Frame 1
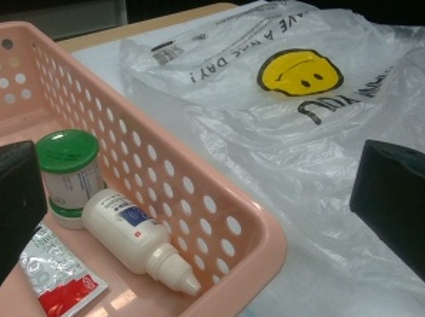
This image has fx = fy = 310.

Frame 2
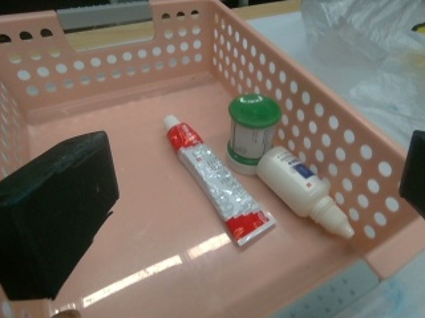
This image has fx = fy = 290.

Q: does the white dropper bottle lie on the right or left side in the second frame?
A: right
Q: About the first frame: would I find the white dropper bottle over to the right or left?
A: left
